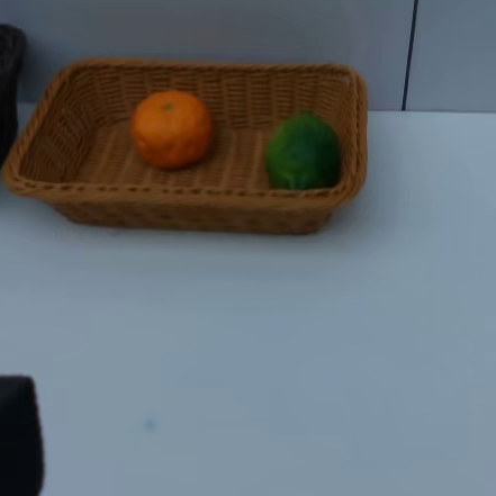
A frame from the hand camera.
* **lateral correction for the tan basket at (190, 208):** 6.5cm to the left
* **end effector to the tan basket axial:** 40.7cm
